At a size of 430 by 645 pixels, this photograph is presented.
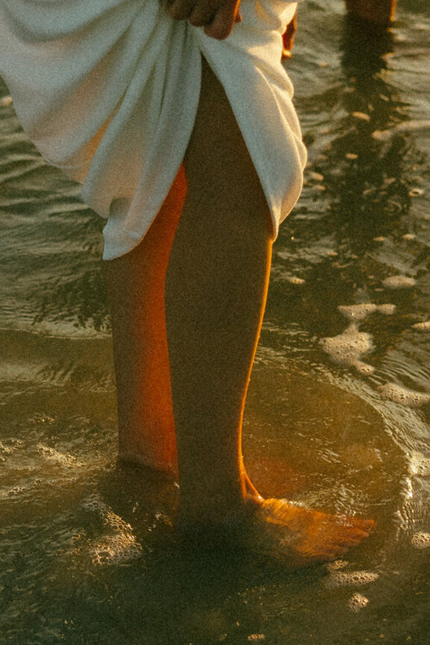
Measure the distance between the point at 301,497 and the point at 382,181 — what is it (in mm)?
1010

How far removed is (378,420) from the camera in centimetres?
249

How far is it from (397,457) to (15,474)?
627 millimetres

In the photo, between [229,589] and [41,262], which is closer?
[229,589]

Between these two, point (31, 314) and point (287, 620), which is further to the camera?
point (31, 314)

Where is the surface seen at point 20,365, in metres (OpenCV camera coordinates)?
(-0.35, 0.08, 2.65)

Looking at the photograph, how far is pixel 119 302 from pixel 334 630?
57cm

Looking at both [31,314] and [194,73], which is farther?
[31,314]

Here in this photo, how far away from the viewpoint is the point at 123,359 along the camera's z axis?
224 cm

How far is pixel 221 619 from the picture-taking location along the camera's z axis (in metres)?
2.11

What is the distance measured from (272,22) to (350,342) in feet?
2.92

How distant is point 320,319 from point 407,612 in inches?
29.9

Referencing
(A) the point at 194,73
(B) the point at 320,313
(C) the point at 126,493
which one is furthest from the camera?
(B) the point at 320,313

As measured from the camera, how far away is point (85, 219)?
3.03m

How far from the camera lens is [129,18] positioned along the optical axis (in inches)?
71.4

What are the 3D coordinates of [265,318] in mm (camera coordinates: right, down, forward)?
(97, -9, 2765)

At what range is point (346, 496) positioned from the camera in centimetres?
233

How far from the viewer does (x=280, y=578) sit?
216 cm

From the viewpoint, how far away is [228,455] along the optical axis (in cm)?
209

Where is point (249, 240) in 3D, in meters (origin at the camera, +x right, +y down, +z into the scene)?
(0.05, -0.11, 1.95)

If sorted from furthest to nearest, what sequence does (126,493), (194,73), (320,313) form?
(320,313)
(126,493)
(194,73)

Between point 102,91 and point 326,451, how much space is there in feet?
2.65

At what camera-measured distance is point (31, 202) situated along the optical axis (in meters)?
3.10
